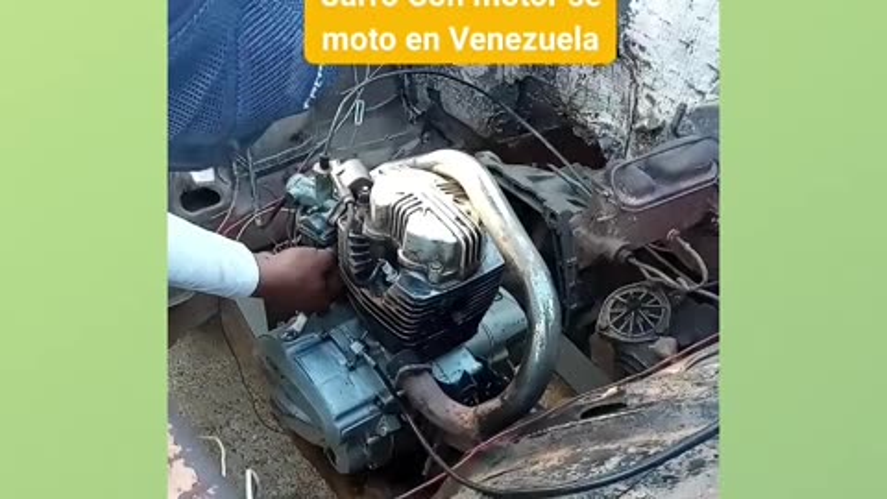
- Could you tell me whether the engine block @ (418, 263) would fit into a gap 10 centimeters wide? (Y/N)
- N
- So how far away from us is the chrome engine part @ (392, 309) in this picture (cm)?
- About 222.2 centimeters
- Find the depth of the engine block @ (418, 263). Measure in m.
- About 2.157 meters
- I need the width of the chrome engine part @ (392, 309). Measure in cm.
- About 29.3 centimeters
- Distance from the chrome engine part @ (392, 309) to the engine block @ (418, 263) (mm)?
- About 93 millimeters
